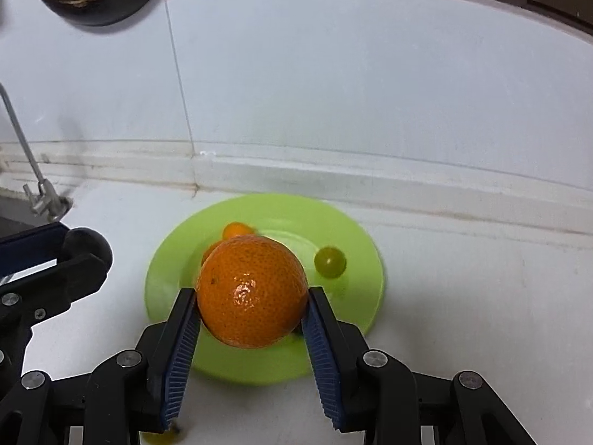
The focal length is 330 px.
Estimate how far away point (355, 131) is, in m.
0.345
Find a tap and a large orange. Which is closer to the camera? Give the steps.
Tap: pixel (50, 202), depth: about 43.6 cm
Large orange: pixel (250, 287), depth: about 9.9 cm
Depths: 9.9 < 43.6
Answer: large orange
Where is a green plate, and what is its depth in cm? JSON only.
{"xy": [304, 223], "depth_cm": 35.2}
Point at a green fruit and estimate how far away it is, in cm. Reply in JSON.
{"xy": [331, 263], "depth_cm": 29.2}
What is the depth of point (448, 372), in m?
0.213
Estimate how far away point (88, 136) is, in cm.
46.7
